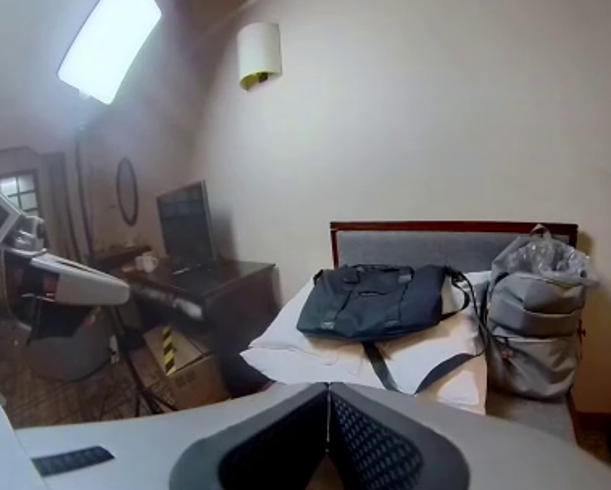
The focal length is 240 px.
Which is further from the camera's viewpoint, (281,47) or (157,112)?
(157,112)

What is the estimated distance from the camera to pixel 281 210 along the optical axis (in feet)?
3.94

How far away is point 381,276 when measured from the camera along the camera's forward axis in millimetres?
834

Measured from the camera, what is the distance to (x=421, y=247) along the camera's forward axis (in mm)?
801

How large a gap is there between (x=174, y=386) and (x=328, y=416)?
4.213 ft

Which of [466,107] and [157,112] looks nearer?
[466,107]

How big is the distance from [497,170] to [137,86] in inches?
117.95

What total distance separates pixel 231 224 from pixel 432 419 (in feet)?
4.95

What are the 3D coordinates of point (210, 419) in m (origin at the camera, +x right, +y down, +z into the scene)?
(-0.034, 0.059, 0.069)

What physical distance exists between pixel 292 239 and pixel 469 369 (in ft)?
3.03

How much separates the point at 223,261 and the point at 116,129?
2683 mm

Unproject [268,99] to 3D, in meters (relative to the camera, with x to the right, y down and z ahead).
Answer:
(-0.189, -0.722, 1.113)

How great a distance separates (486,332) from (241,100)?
149.4 cm

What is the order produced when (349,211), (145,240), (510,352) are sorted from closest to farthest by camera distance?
(510,352) < (349,211) < (145,240)

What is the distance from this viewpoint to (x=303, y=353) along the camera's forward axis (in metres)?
0.75

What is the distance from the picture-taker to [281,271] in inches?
50.94

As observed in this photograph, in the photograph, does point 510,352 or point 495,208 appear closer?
point 510,352

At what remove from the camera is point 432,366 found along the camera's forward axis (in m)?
0.49

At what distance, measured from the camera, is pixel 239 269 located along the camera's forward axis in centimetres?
124.6

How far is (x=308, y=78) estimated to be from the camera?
37.87 inches

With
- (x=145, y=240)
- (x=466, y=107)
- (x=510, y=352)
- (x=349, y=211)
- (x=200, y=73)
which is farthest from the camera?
(x=145, y=240)

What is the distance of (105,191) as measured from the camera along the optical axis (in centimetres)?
280.3

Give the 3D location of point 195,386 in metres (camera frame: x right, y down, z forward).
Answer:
(-0.573, 0.713, 1.085)
